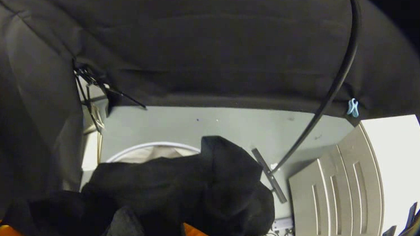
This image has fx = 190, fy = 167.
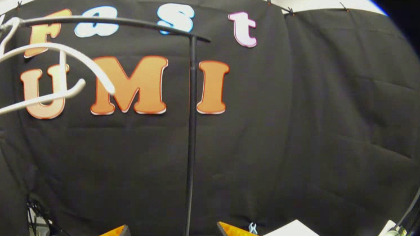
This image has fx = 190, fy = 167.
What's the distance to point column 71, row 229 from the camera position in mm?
About 771 mm from the camera.
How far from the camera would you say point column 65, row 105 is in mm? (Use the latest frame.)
Maybe 704 mm.
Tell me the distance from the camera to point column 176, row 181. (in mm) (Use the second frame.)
I'd say 959 mm.
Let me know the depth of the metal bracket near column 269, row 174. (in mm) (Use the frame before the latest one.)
The depth is 856 mm.
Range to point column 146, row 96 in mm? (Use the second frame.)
841 mm.
